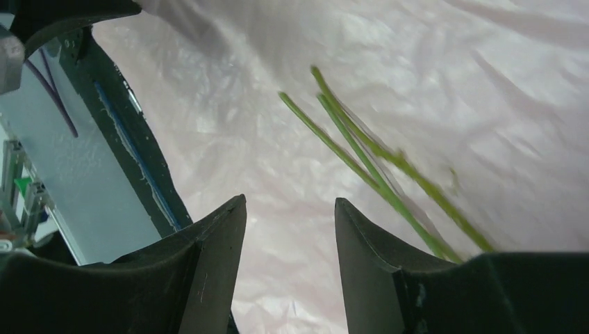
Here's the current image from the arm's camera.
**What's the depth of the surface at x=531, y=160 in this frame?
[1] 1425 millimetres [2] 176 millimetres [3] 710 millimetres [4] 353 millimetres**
2

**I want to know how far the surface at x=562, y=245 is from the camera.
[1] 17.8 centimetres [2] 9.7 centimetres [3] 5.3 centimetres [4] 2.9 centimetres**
1

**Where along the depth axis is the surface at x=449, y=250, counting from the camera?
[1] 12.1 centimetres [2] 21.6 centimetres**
2

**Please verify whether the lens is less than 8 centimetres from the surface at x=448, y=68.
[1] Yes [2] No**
2

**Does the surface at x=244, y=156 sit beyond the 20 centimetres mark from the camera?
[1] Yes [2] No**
1

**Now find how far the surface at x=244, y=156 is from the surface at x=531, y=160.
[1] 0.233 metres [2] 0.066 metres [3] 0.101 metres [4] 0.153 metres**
1

